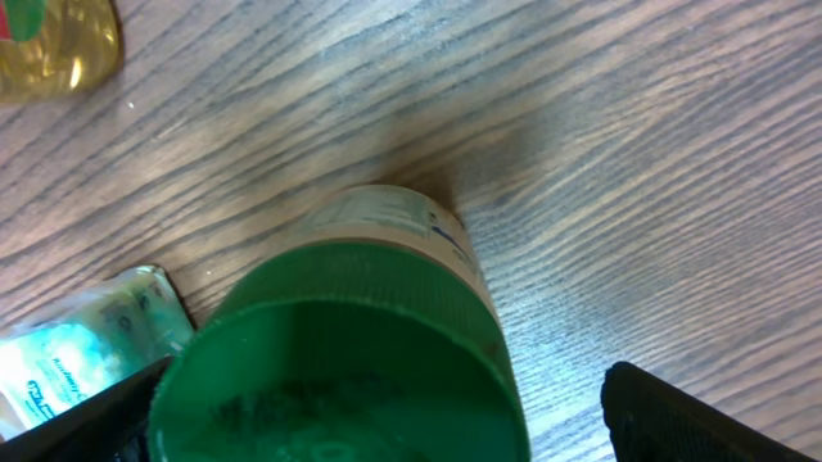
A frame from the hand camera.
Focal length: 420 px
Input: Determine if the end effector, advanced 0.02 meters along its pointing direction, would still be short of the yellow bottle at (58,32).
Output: Yes
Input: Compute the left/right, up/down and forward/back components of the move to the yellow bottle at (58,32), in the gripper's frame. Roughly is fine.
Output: The gripper should go 9 centimeters to the left, 7 centimeters up and 5 centimeters forward.
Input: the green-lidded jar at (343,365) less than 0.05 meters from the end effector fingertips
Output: Yes
